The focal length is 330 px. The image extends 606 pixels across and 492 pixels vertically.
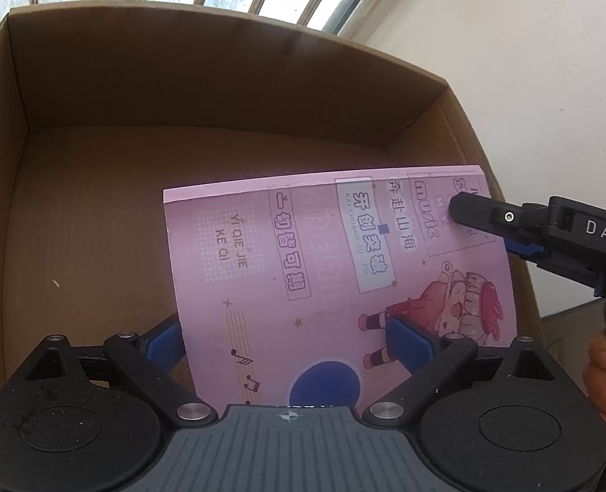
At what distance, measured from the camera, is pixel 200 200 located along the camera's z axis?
12.4 centimetres

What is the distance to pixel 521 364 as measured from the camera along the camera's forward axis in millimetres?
78

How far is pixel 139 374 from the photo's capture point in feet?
0.230

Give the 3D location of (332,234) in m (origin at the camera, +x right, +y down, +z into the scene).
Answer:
(0.013, -0.005, 0.146)

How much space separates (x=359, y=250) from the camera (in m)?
0.151

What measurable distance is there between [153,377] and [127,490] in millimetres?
35

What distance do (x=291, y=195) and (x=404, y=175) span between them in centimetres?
6.5

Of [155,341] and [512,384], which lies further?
[155,341]

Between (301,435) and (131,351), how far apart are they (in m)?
0.059

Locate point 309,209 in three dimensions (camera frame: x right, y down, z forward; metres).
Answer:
(0.003, -0.016, 0.142)

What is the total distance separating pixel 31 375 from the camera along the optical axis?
0.060 meters

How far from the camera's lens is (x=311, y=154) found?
0.869 feet

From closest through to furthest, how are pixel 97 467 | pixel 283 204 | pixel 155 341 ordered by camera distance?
pixel 97 467
pixel 155 341
pixel 283 204

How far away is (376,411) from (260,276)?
82mm

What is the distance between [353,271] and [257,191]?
5.7 cm

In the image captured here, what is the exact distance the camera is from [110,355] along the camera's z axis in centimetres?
7.8

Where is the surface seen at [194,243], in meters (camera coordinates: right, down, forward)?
(-0.043, -0.001, 0.124)

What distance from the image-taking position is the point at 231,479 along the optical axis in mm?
43

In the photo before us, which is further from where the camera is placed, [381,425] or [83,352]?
[83,352]

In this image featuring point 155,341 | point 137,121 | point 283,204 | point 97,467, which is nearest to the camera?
point 97,467

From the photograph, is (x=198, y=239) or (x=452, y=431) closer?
(x=452, y=431)

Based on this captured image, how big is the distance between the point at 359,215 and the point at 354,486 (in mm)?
122

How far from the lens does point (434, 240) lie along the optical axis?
0.168m
